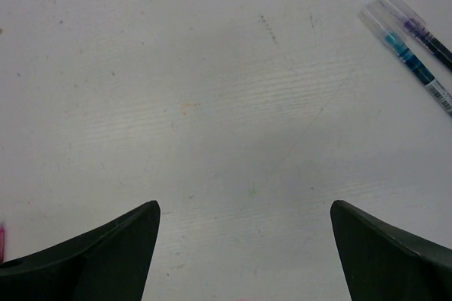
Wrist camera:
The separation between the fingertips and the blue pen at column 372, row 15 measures 200 mm.
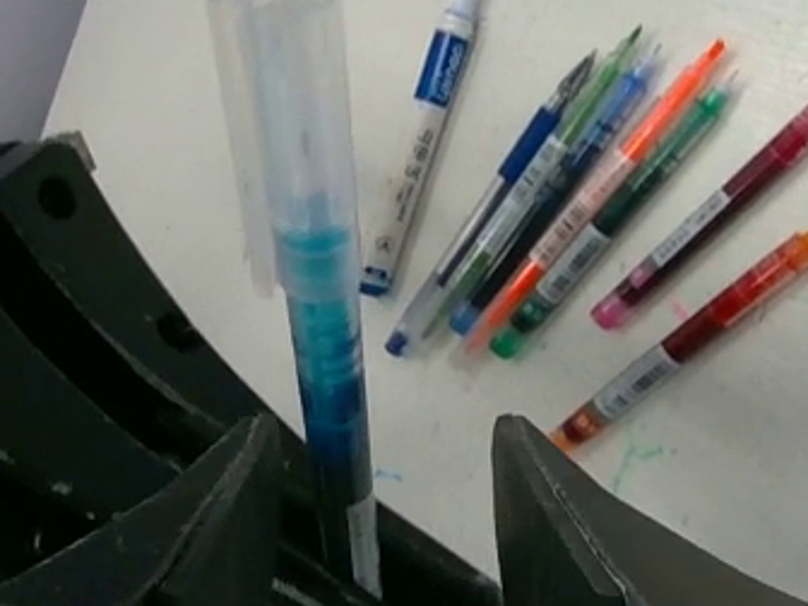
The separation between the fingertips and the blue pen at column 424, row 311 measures 216 mm.
